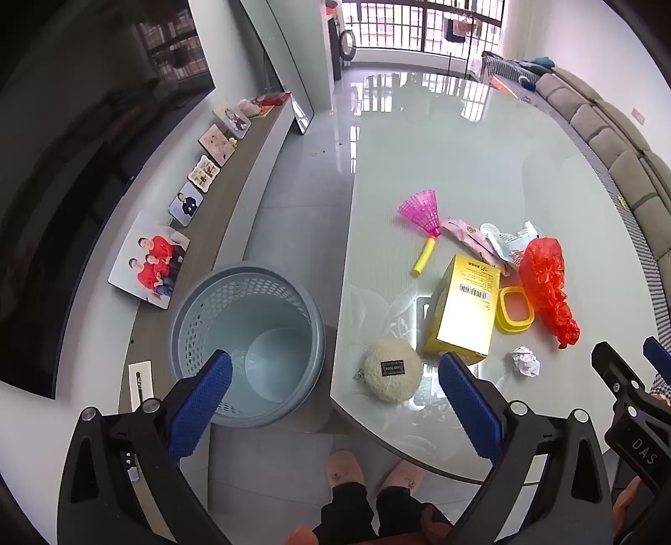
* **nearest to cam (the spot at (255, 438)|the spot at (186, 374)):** The spot at (186, 374)
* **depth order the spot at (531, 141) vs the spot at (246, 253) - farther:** The spot at (246, 253)
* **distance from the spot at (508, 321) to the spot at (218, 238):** 901 mm
